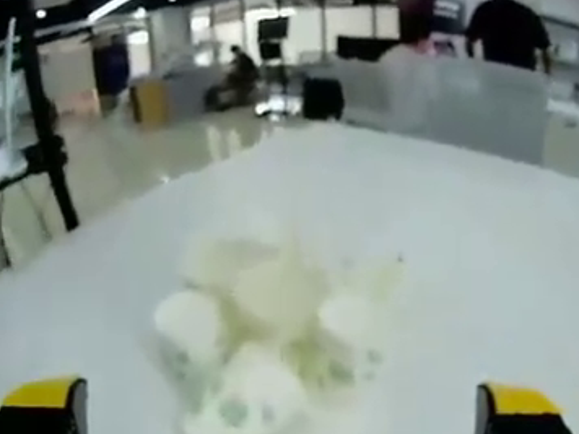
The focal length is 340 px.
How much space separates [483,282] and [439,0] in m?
2.787

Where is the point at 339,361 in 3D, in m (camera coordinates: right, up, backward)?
(0.036, -0.101, -0.226)

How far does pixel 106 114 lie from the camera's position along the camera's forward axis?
533.1cm

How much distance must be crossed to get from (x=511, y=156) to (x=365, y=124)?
1336mm

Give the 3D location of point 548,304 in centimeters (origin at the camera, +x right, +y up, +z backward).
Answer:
(31.7, -10.1, -32.2)

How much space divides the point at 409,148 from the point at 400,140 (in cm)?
8.0

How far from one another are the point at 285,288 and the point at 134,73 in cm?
614.7

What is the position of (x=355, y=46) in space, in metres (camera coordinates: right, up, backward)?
(1.007, 2.587, -4.700)

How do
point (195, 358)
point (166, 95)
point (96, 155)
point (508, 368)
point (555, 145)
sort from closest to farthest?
point (195, 358)
point (508, 368)
point (555, 145)
point (96, 155)
point (166, 95)

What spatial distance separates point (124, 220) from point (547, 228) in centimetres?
74.8

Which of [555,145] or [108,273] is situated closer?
[108,273]

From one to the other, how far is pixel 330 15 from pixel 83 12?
424.8cm

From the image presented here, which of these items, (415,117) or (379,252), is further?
(415,117)

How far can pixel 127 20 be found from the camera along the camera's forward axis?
4.738 metres

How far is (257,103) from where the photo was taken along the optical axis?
554.2 cm

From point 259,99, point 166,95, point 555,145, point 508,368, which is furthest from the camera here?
point 259,99

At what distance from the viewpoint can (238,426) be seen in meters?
0.192

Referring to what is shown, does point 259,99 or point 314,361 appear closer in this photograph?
point 314,361

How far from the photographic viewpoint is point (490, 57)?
170.9cm

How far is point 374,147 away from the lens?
2.845 feet

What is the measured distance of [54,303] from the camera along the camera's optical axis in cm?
36.7

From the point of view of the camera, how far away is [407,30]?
233.3 centimetres

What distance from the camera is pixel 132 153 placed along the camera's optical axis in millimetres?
3946
